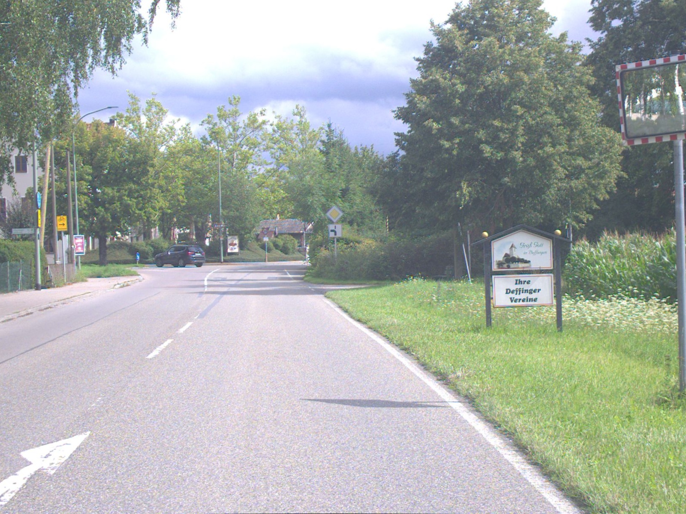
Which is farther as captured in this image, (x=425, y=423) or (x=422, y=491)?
(x=425, y=423)

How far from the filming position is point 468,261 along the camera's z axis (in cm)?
5175

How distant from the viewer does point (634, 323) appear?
919 inches

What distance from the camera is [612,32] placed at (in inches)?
2335

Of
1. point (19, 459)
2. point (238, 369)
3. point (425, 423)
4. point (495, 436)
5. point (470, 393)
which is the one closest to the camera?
point (19, 459)

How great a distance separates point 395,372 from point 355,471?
714 cm

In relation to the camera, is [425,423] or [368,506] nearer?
[368,506]

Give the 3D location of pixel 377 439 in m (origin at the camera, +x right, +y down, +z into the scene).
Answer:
(0.26, 1.35, 10.95)

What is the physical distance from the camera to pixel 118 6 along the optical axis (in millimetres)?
30045

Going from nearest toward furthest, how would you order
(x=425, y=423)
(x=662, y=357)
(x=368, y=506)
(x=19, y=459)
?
(x=368, y=506) → (x=19, y=459) → (x=425, y=423) → (x=662, y=357)

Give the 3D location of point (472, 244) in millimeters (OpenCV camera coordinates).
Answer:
(4568, -424, 51784)

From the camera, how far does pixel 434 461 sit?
32.2ft

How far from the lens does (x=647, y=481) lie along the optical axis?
831 cm

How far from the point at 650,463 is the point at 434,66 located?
43004 mm

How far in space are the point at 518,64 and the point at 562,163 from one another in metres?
4.03

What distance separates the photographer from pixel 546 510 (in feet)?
26.6

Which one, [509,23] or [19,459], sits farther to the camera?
[509,23]

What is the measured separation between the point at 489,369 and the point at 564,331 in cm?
770

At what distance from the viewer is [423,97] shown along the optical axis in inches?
2024

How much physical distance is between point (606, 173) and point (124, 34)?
1909 cm

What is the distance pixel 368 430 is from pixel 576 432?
166 centimetres

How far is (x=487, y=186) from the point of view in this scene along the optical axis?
4786 centimetres

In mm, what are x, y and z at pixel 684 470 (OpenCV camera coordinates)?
(2036, 1267, 8798)
